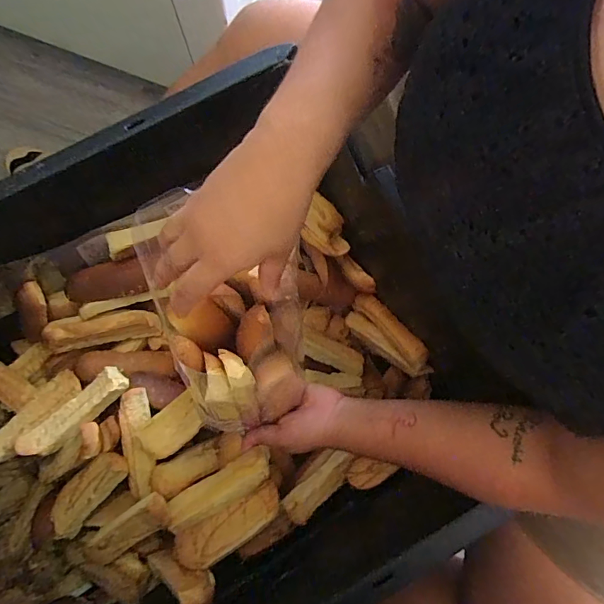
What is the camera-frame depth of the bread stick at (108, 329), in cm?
55.9
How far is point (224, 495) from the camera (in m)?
0.476
